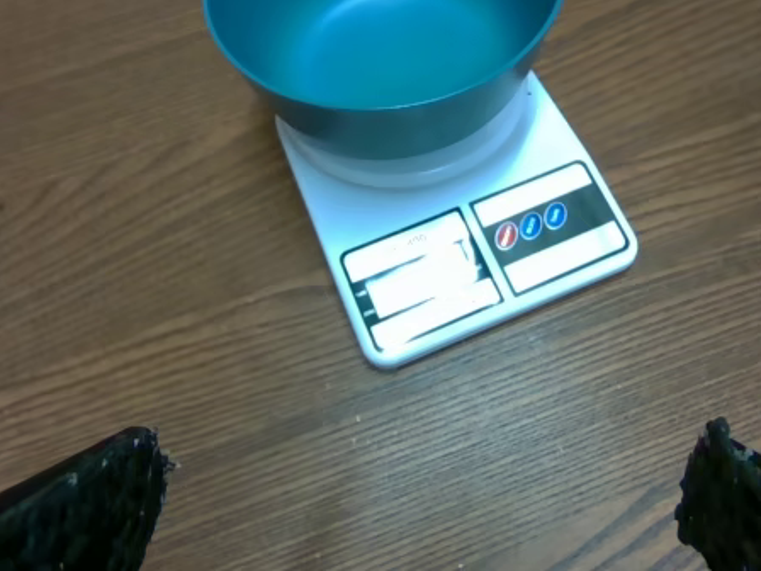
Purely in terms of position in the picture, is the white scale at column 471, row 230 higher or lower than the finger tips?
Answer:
higher
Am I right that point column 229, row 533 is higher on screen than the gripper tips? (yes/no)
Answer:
no
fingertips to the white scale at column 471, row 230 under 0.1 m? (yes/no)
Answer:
no
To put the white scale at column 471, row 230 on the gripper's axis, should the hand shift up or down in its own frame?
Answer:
down
